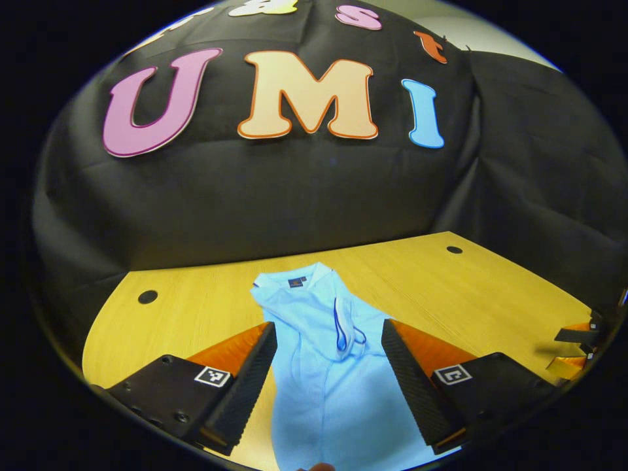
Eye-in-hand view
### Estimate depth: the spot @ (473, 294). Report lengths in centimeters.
about 31.8 centimeters

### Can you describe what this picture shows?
A fisheye view shows two black-and-orange gripper fingers over a light blue garment on a yellowish wooden table, with a black backdrop decorated with colorful letters behind it.

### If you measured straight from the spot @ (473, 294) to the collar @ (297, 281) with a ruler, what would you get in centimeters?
about 37.5 centimeters

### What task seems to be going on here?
Handling or folding a shirt

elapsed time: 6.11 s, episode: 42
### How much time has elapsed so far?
The elapsed time is 6.11 s.

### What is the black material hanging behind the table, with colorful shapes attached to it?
It looks like a dark cloth backdrop.

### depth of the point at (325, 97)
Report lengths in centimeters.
about 40.3 centimeters

